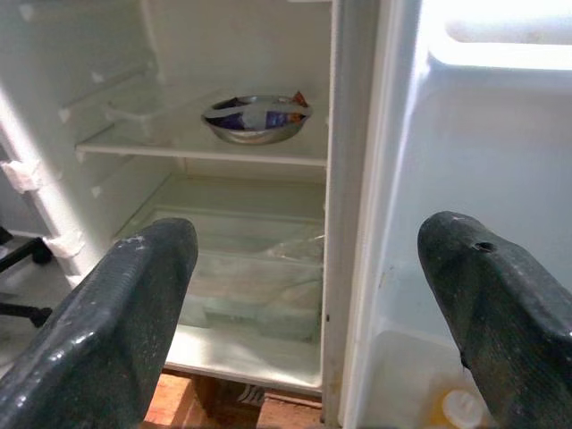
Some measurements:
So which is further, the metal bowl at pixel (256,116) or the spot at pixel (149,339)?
the metal bowl at pixel (256,116)
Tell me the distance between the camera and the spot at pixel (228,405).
795 millimetres
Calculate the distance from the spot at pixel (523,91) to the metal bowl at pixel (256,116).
379 millimetres
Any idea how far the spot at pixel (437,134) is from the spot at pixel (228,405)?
782 millimetres
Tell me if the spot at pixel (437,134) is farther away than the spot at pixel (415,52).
yes
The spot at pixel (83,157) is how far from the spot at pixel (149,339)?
551 millimetres
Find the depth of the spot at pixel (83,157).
535 millimetres
